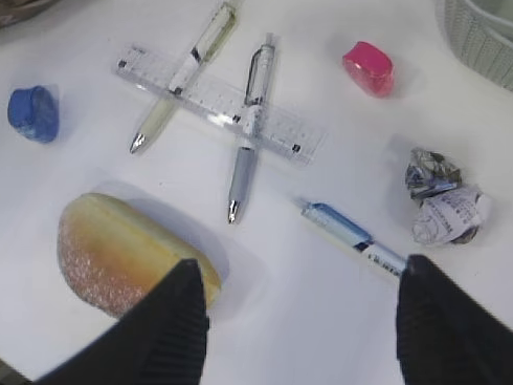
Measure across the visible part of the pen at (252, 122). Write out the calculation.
True size ~ 14.6 cm
Endpoints: (236, 220), (267, 34)
Size in pixels = sqrt((267 - 236)**2 + (220 - 34)**2) = 189 px
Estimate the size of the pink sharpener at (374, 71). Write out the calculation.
True size ~ 3.9 cm
Endpoints: (352, 50), (392, 89)
Size in pixels = sqrt((392 - 352)**2 + (89 - 50)**2) = 56 px
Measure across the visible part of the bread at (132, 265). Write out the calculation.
True size ~ 5.9 cm
Endpoints: (104, 310), (158, 224)
Size in pixels = sqrt((158 - 104)**2 + (310 - 224)**2) = 102 px
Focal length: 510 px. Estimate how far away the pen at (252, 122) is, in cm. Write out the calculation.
Depth = focal length * true size / size in pixels = 510 * 14.6 / 189 = 39.4 cm
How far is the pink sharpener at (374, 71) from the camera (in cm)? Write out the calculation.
Depth = focal length * true size / size in pixels = 510 * 3.9 / 56 = 35.5 cm
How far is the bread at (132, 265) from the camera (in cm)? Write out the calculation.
Depth = focal length * true size / size in pixels = 510 * 5.9 / 102 = 29.5 cm
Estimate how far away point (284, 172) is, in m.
0.372
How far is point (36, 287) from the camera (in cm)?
36.7
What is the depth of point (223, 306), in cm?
35.2
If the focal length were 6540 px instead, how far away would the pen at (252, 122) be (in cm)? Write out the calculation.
Depth = focal length * true size / size in pixels = 6540 * 14.6 / 189 = 505.2 cm
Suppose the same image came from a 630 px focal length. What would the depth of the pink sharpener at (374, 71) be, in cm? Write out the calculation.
Depth = focal length * true size / size in pixels = 630 * 3.9 / 56 = 43.9 cm
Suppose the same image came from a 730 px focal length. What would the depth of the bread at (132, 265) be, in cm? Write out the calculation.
Depth = focal length * true size / size in pixels = 730 * 5.9 / 102 = 42.2 cm
